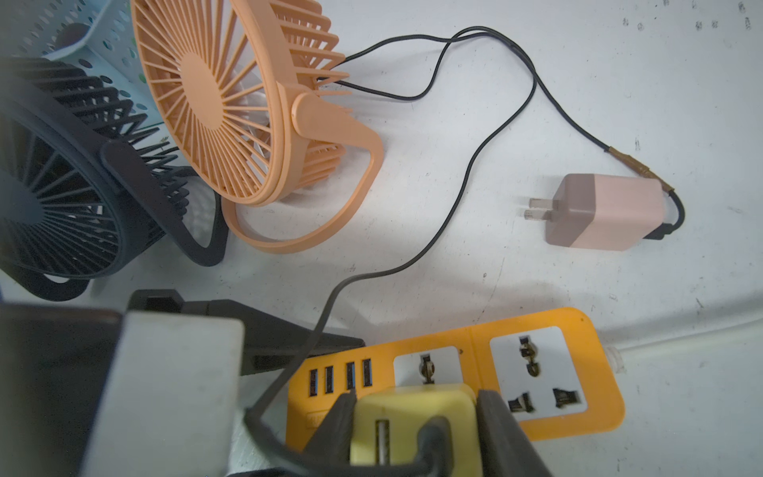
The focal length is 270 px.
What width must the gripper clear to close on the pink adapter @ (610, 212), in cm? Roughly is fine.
Roughly 4 cm.

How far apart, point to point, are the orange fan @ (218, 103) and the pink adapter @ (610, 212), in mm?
Around 225 mm, point to point.

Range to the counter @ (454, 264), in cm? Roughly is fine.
18 cm or so.

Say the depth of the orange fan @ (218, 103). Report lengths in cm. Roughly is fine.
Estimated at 15 cm.

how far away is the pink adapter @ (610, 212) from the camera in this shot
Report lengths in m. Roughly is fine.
Its depth is about 0.14 m.

